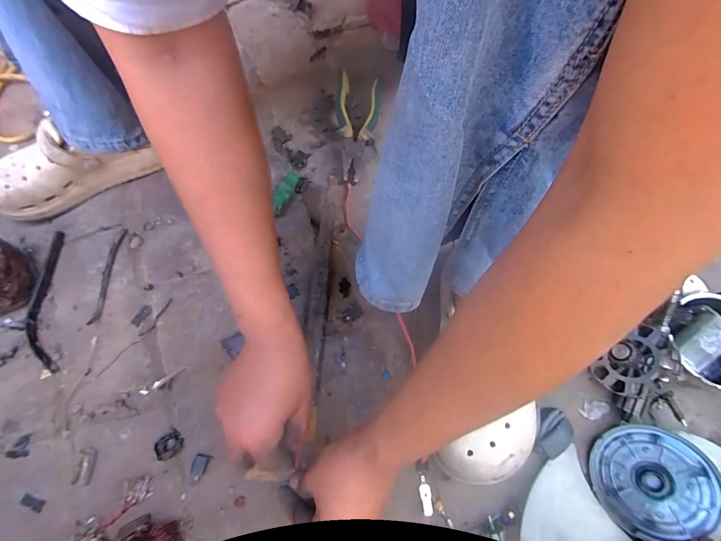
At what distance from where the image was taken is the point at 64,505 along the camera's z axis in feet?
1.251

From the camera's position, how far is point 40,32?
28.4cm

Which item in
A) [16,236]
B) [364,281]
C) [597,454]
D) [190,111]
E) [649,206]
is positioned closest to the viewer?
[649,206]

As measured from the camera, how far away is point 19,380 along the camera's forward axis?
43.0 cm

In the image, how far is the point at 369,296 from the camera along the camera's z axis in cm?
30.5

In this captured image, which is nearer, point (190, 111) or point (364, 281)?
point (190, 111)

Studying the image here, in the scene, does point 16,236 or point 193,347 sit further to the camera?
point 16,236

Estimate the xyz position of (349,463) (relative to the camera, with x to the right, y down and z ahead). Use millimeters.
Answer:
(-8, 141, 256)

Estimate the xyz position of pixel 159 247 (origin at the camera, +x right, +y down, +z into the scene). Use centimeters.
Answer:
(-27.8, -3.2, 48.5)

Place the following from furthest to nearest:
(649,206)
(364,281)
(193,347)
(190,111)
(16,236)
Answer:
(16,236)
(193,347)
(364,281)
(190,111)
(649,206)

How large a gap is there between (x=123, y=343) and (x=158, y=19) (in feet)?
1.225

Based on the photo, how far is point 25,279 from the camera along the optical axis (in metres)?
0.451

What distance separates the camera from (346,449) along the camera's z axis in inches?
10.41

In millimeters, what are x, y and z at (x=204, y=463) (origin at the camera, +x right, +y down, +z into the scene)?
(-168, 209, 380)

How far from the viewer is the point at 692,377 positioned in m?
0.353

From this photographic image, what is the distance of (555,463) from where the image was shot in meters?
0.361

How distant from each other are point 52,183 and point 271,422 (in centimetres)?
45.2

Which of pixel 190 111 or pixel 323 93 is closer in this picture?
pixel 190 111

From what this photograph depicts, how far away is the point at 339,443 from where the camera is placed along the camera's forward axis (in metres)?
0.276

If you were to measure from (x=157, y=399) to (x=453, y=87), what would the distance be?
446 millimetres

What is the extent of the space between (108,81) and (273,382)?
338mm

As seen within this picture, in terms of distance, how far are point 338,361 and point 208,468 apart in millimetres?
180

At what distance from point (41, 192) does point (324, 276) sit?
39.8 centimetres
